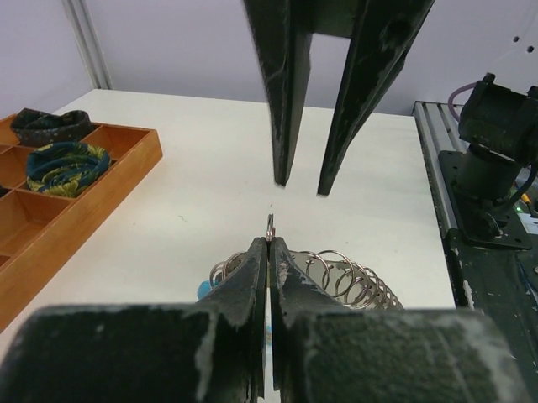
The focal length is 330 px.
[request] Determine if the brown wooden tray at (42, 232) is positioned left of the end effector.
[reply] Yes.
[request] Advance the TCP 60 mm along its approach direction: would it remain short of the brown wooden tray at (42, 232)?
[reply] Yes.
